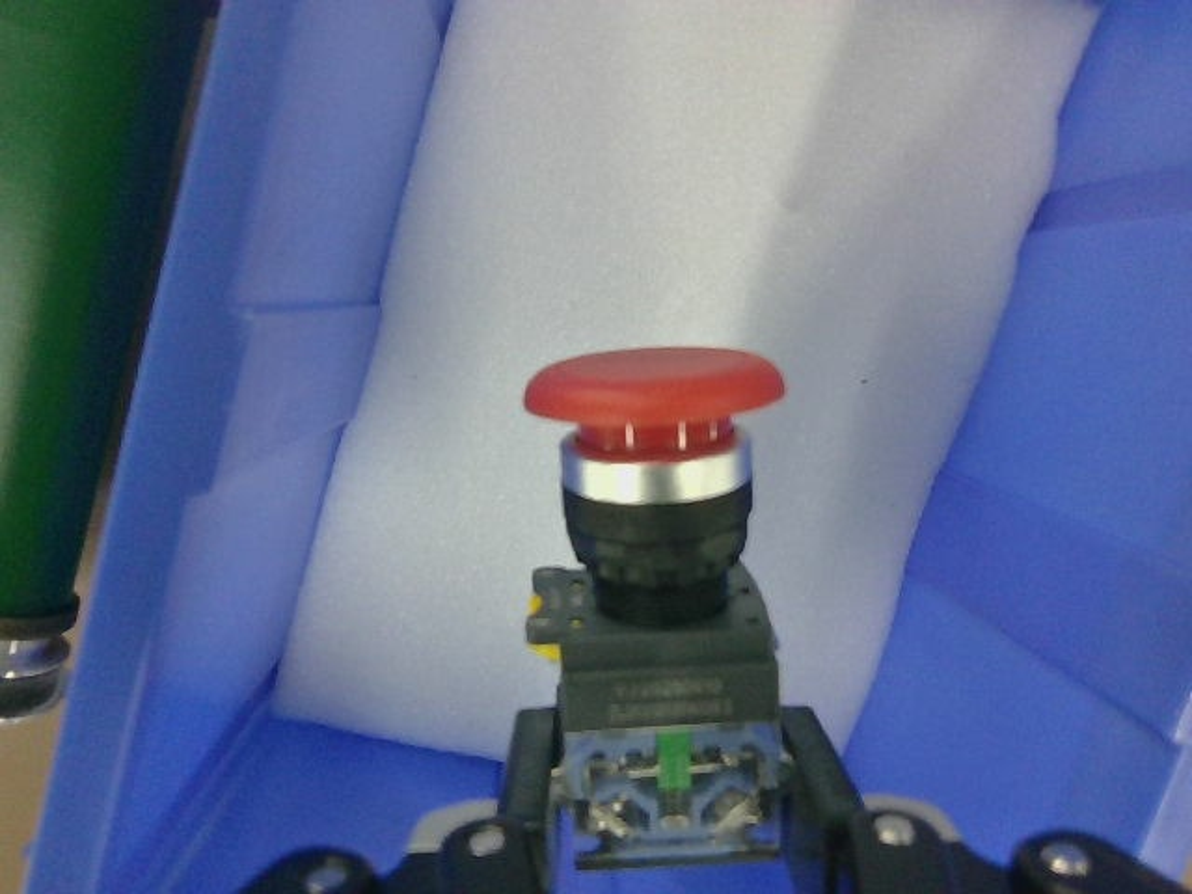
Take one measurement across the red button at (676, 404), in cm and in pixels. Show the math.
Physical span ~ 3.6 cm
Endpoints: (526, 404), (770, 404)
Apparent span = 770 - 526 = 244 px
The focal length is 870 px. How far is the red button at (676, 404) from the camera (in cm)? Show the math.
Distance from the camera = focal length * physical span / apparent span = 870 * 3.6 / 244 = 12.8 cm
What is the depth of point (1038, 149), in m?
0.248
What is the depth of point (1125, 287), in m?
0.210
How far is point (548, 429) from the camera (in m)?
0.251
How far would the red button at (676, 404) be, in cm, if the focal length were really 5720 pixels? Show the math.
Distance from the camera = focal length * physical span / apparent span = 5720 * 3.6 / 244 = 84.4 cm
